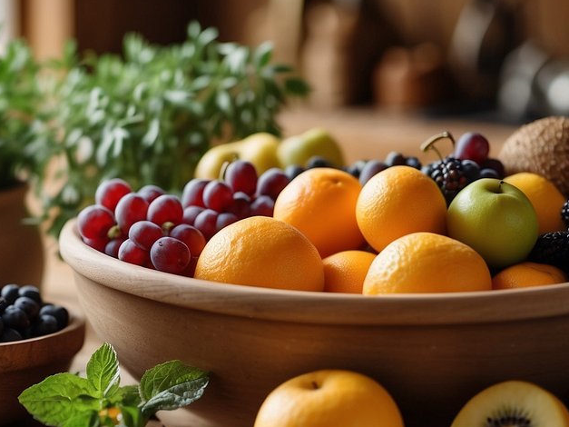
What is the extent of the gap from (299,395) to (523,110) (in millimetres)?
2435

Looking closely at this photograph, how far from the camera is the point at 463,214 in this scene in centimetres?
102

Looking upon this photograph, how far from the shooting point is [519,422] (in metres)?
0.88

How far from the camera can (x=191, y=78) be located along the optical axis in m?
1.61

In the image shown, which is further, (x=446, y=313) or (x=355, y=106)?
(x=355, y=106)

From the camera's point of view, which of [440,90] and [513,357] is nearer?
[513,357]

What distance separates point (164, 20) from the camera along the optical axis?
13.3ft

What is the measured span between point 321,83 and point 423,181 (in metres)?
2.52

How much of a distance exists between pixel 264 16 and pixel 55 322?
2.81m

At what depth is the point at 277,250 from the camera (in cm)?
96

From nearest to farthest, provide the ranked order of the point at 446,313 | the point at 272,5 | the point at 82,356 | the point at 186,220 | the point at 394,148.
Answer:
the point at 446,313 < the point at 186,220 < the point at 82,356 < the point at 394,148 < the point at 272,5

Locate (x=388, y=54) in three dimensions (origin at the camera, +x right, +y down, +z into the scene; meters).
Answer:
(0.33, -0.51, 3.63)

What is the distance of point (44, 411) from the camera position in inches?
37.1

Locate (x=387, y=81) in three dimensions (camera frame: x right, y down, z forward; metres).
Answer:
(0.31, -0.40, 3.45)

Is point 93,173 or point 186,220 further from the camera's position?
point 93,173

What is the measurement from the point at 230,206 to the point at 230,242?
18cm

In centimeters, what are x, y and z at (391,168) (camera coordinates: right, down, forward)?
(10, -4, 105)

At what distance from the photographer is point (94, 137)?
146 centimetres

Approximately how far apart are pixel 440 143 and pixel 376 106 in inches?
34.1

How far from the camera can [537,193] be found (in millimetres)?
1117

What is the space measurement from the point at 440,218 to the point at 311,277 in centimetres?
15

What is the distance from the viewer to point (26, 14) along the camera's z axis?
3.70m

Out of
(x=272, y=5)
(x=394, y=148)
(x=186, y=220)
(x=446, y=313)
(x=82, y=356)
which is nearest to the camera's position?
(x=446, y=313)
